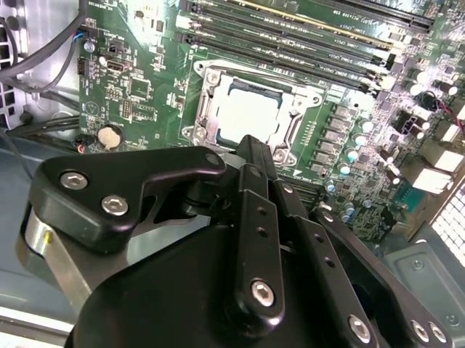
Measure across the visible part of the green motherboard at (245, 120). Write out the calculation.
Real span: about 30.5 cm
Edges: (81, 120), (453, 120)
Span in pixels = 453 - 81 = 372 px
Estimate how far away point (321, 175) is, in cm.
25.7
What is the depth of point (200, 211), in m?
0.108
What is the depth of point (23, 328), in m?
0.148
